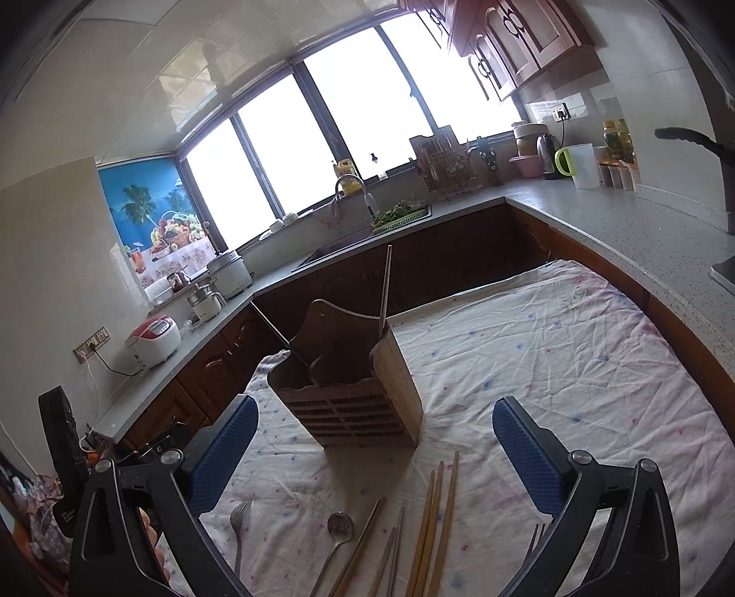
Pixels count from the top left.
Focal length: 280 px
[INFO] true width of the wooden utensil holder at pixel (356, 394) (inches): 7.5
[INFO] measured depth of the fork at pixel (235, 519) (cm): 27.1
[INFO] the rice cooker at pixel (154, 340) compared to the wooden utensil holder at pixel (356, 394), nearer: wooden utensil holder
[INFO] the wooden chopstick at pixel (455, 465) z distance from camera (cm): 26.0
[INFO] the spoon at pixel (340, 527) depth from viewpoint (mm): 236
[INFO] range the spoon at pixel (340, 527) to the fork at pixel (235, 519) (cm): 16.1
